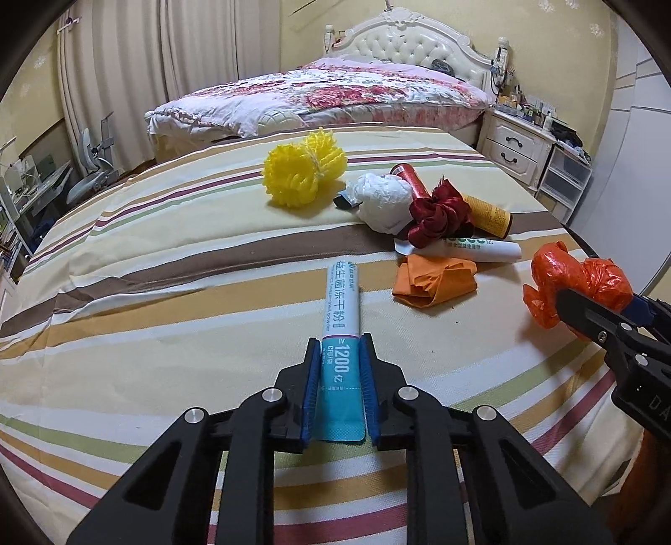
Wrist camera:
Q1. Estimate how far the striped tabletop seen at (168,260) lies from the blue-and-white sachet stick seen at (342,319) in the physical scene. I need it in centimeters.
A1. 14.5 cm

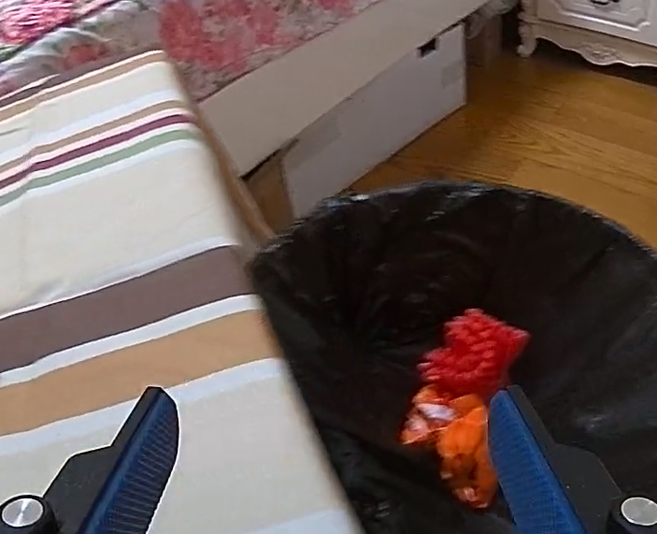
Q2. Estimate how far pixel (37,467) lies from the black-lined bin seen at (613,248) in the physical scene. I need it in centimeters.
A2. 31.4 cm

